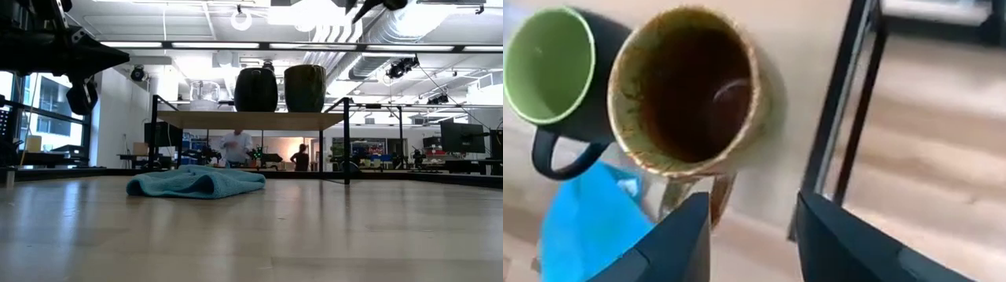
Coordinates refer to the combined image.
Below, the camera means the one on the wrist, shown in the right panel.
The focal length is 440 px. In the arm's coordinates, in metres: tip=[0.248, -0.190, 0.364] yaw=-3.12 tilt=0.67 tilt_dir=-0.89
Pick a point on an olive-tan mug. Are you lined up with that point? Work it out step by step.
Olive-tan mug: pixel (685, 93)
Spot straight below the gripper: (889, 202)
Offset right in the picture ≈ -0.130 m
Offset up in the picture ≈ 0.086 m
Picture right, in the arm's axes = (cos(yaw), sin(yaw)) = (cos(-3.12), sin(-3.12)) = (-1.000, -0.022)
Picture up, in the arm's axes = (-sin(yaw), cos(yaw)) = (0.022, -1.000)
Move = offset right × picture right + offset up × picture up = -0.130 × (-1.000, -0.022) + 0.086 × (0.022, -1.000) = (0.132, -0.083) m
New position = tip + move = (0.248, -0.190) + (0.132, -0.083) = (0.380, -0.273) m
Distance to move = √(0.132² + (-0.083)²) = 0.156 m
Lined up (within 0.02 m)? 0.156 ≥ 0.02, so no
